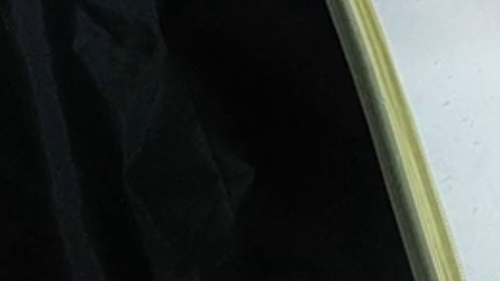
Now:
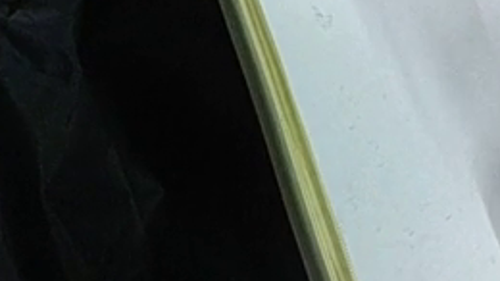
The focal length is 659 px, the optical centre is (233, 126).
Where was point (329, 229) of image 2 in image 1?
[435, 218]
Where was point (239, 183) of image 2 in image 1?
[337, 166]
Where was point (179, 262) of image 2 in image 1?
[271, 248]
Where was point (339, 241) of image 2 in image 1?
[445, 231]
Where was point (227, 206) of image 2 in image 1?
[324, 191]
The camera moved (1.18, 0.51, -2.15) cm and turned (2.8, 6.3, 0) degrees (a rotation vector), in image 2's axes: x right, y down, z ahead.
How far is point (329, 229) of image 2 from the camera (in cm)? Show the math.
Match in image 1: (435, 218)
Lens distortion: too large to triangulate
Estimated depth ≈ 29.2 cm
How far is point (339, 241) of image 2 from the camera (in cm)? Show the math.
Match in image 1: (445, 231)
Lens distortion: too large to triangulate
Estimated depth ≈ 28.9 cm
